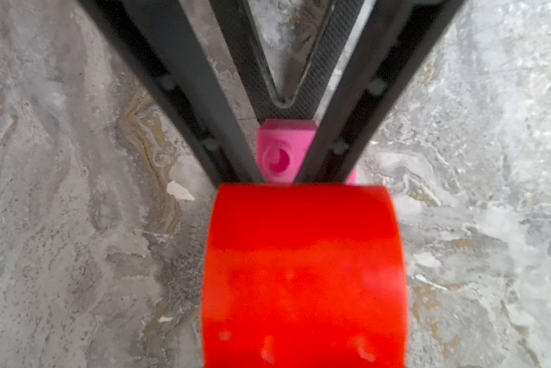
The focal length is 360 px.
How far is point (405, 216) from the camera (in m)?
0.155
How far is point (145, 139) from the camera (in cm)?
15.8
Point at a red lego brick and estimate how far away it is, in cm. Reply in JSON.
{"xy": [305, 288], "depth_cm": 6.0}
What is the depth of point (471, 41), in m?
0.139
